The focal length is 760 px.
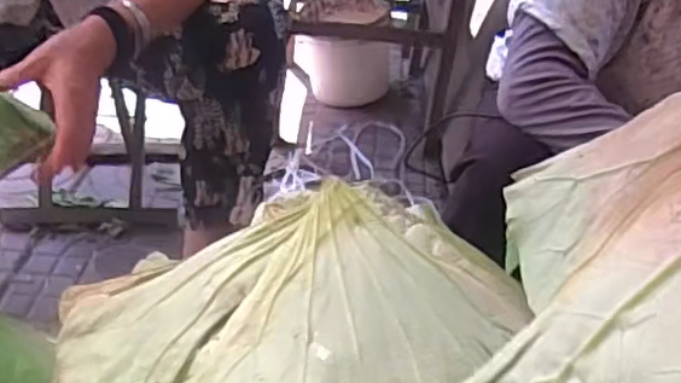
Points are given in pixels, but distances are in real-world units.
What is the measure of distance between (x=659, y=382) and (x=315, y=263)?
16.61 inches

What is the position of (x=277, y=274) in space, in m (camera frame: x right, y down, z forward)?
(-0.056, 0.074, 0.671)

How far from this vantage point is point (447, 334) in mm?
638

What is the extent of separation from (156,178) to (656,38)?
98.9cm

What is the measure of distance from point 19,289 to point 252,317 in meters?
0.715

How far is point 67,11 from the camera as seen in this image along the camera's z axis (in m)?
1.101

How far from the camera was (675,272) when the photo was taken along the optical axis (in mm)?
296

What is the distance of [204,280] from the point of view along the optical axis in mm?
695

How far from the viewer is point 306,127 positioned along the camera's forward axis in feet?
5.716

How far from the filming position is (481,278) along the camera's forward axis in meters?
0.721

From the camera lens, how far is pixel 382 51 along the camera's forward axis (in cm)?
180.4

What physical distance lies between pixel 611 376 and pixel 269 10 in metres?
0.756

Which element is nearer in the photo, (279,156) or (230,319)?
(230,319)

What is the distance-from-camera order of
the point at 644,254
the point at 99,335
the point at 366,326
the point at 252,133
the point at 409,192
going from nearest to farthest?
1. the point at 644,254
2. the point at 366,326
3. the point at 99,335
4. the point at 252,133
5. the point at 409,192

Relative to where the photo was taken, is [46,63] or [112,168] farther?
[112,168]

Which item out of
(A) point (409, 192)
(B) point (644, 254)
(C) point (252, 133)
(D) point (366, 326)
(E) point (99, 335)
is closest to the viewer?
(B) point (644, 254)

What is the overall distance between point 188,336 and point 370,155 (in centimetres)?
102.7

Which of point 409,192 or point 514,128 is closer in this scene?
point 514,128

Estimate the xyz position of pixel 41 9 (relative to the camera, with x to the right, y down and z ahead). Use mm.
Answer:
(-423, -258, 1099)

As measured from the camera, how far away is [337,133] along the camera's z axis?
1.729 m

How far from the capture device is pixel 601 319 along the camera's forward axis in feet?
1.012

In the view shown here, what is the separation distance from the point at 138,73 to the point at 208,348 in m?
0.583

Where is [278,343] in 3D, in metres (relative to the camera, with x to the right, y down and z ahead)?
(-0.051, 0.126, 0.626)
